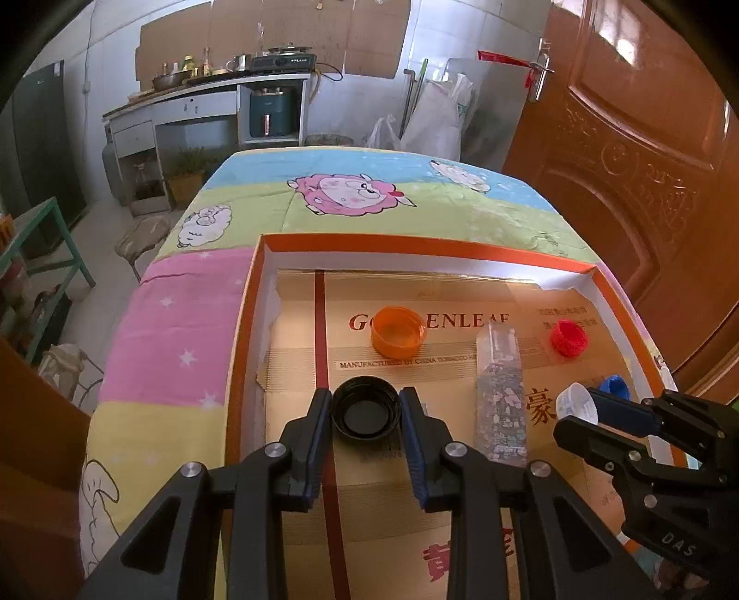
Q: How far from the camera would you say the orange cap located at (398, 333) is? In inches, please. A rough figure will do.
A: 6 inches
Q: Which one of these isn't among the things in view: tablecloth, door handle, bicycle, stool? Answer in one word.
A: Bicycle
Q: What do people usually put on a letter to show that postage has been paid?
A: A postage stamp
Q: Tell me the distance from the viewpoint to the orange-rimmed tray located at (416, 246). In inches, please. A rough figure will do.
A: 7 inches
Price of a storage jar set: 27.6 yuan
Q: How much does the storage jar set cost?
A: 27.6 yuan
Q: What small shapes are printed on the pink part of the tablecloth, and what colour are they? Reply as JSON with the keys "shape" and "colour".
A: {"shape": "star", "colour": "white"}
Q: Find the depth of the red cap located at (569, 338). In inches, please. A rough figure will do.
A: 7 inches
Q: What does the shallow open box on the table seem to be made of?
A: Cardboard
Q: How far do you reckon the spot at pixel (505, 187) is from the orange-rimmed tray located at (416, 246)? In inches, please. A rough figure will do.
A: 13 inches
